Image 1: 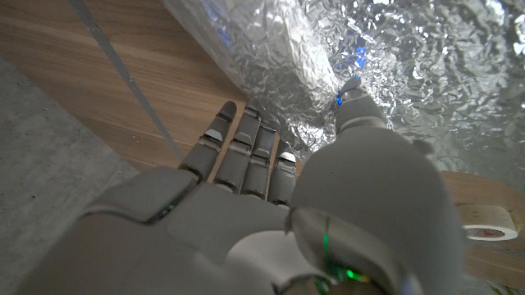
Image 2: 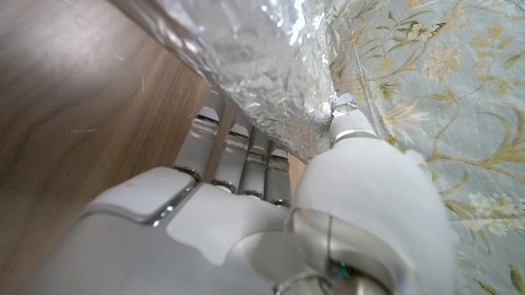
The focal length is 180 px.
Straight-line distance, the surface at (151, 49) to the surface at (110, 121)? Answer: 8.4 cm
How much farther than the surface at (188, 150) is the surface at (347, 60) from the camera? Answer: 57.0 cm
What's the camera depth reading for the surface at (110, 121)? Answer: 14.1 cm
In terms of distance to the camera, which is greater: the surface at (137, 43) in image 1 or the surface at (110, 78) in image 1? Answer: The surface at (110, 78) in image 1
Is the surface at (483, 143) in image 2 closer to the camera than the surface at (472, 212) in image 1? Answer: No
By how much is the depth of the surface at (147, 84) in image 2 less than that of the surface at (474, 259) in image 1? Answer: 27.0 cm
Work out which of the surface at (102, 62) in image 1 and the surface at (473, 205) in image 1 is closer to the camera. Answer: The surface at (102, 62) in image 1
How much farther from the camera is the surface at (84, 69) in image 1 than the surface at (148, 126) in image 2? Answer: 8.2 cm
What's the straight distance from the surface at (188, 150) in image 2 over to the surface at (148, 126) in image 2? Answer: 9.2 cm
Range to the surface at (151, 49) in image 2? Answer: 18.3 cm
